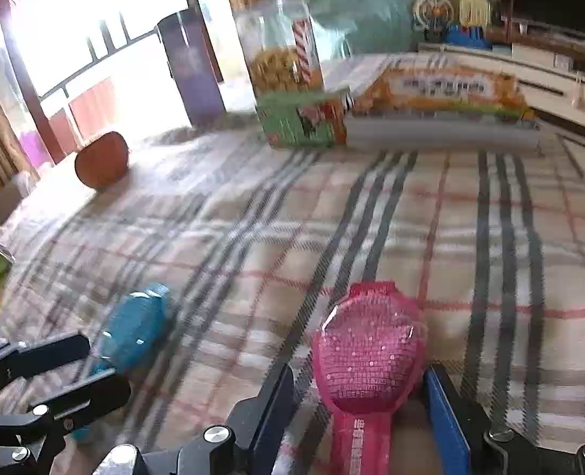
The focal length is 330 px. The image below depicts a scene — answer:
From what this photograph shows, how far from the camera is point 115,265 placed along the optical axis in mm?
244

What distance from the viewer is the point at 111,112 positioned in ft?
9.312

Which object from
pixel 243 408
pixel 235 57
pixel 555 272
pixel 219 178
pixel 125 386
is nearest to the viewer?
pixel 243 408

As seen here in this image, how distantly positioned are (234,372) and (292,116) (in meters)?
0.229

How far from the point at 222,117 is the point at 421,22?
1.718 metres

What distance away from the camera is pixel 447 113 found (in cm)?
23.0

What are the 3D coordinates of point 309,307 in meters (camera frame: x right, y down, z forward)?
(0.008, 0.032, 0.152)

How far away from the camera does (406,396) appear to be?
9.7 centimetres

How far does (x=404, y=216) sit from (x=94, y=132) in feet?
11.561

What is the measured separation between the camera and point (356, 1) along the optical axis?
65.43 inches

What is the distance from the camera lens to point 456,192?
0.585 ft

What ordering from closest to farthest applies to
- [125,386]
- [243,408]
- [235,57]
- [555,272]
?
[243,408] < [555,272] < [125,386] < [235,57]

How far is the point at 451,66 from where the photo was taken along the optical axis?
428mm

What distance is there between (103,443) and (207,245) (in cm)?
13.9

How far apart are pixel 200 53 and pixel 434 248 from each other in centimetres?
46.1

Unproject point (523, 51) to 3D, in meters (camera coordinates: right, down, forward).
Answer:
(1.023, -0.962, 1.122)

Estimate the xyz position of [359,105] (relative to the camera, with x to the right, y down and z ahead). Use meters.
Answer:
(0.055, -0.120, 0.276)

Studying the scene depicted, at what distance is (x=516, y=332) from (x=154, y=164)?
44.7 cm

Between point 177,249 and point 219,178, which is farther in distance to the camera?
point 219,178

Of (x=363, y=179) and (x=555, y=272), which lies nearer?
(x=555, y=272)

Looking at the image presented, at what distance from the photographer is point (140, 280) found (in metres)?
0.216

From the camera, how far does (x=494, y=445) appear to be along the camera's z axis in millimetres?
56

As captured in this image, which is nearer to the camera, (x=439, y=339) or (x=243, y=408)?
(x=243, y=408)
